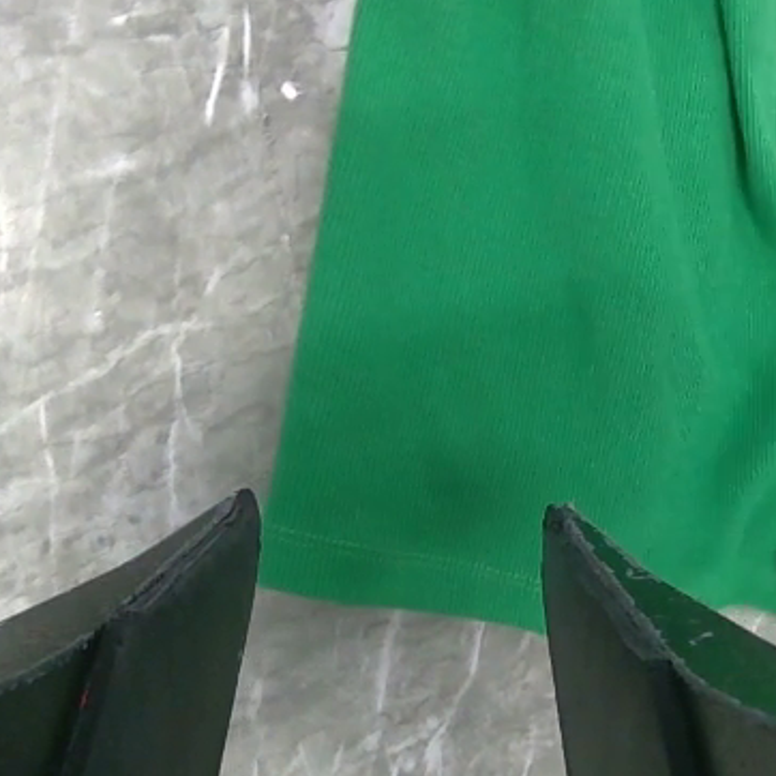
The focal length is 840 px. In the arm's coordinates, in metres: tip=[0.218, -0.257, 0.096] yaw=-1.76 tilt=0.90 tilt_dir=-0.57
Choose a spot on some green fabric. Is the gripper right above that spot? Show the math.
Green fabric: pixel (566, 303)
Spot straight below the gripper: (283, 467)
Gap right in the picture ≈ 0.081 m
Gap up in the picture ≈ 0.046 m
Picture right, in the arm's axes = (cos(yaw), sin(yaw)) = (cos(-1.76), sin(-1.76)) = (-0.188, -0.982)
Picture up, in the arm's axes = (-sin(yaw), cos(yaw)) = (0.982, -0.188)
Move = gap right × picture right + gap up × picture up = 0.081 × (-0.188, -0.982) + 0.046 × (0.982, -0.188) = (0.030, -0.088) m
New position = tip + move = (0.218, -0.257) + (0.030, -0.088) = (0.248, -0.345) m
Length of the move = √(0.030² + (-0.088)²) = 0.093 m
Lined up (within 0.02 m)? 0.093 ≥ 0.02, so no
